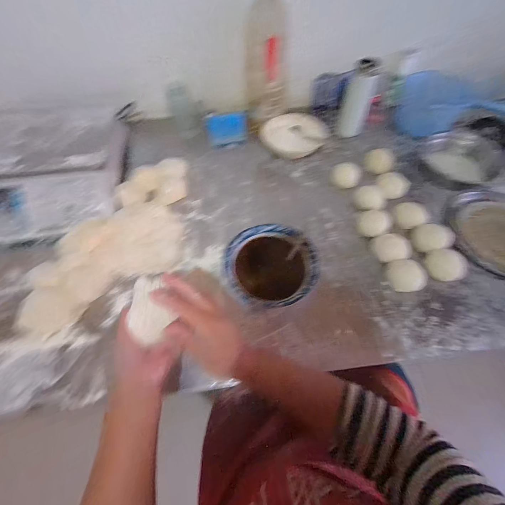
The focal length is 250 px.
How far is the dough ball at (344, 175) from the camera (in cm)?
65.1
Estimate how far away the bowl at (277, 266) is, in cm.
50.0
